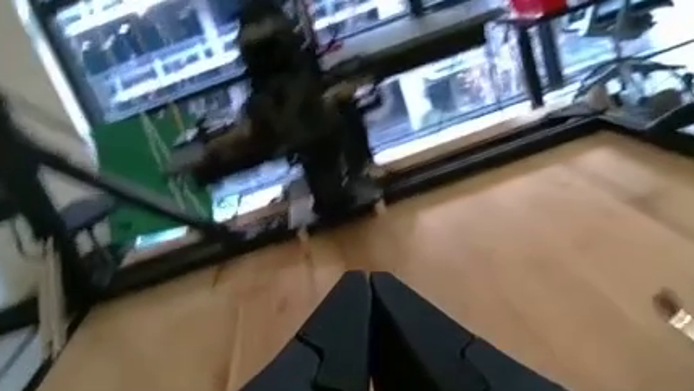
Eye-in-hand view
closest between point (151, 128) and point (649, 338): Point (649, 338).
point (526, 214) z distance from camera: 22 in.
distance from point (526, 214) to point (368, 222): 8 in.
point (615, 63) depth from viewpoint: 118 in.
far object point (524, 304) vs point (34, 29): Point (34, 29).
